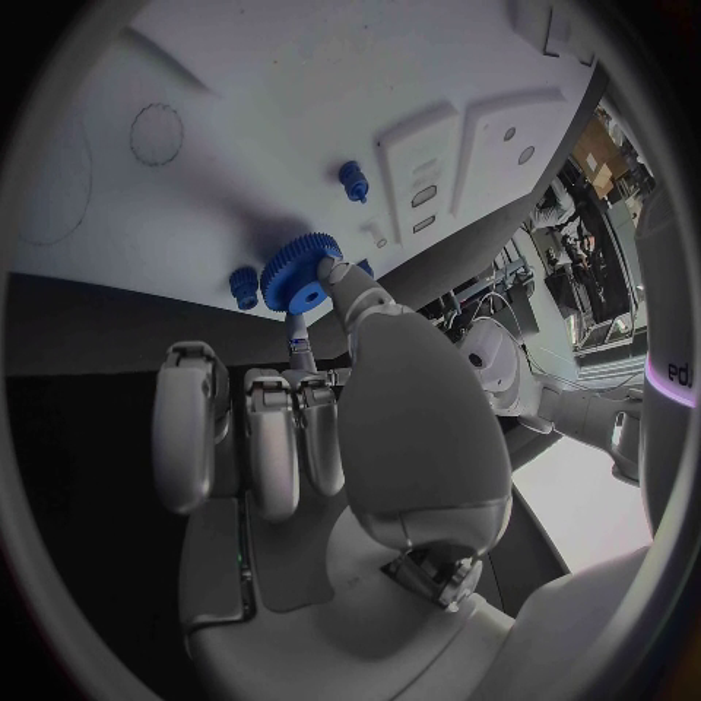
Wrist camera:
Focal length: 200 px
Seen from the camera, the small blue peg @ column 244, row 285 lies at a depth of 12.8 cm.
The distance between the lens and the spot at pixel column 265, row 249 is 12.5 cm.
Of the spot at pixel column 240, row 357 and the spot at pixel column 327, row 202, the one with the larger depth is the spot at pixel column 240, row 357.
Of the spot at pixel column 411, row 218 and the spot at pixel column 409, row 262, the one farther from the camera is the spot at pixel column 409, row 262.
